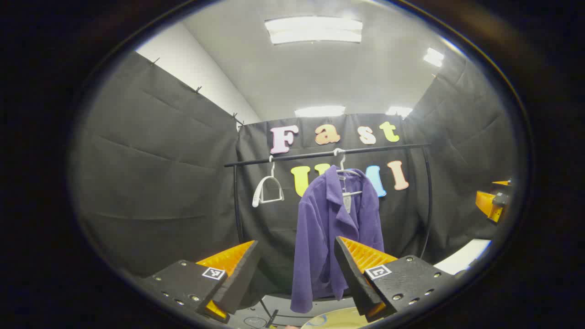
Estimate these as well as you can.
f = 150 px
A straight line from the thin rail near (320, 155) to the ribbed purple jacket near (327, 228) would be 30.0 cm long.
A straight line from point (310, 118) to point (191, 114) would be 109.8 cm long.
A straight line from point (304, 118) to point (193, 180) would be 118.7 cm long.
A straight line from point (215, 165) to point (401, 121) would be 190.5 cm long.
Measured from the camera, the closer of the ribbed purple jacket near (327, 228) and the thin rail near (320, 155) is the ribbed purple jacket.
